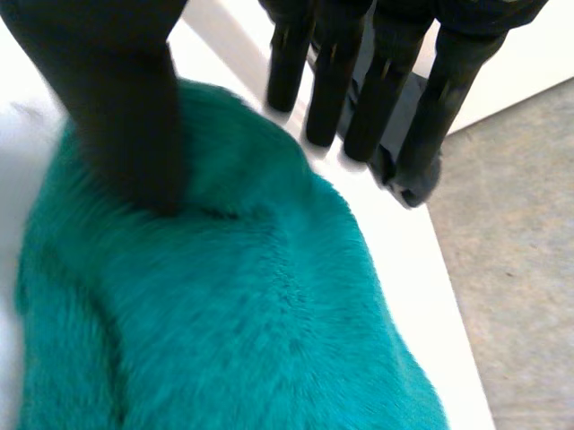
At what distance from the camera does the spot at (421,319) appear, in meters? 0.431 metres
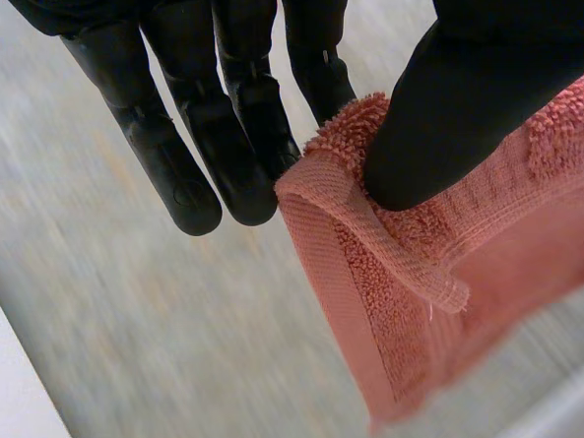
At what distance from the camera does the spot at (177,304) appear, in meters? 0.514 metres
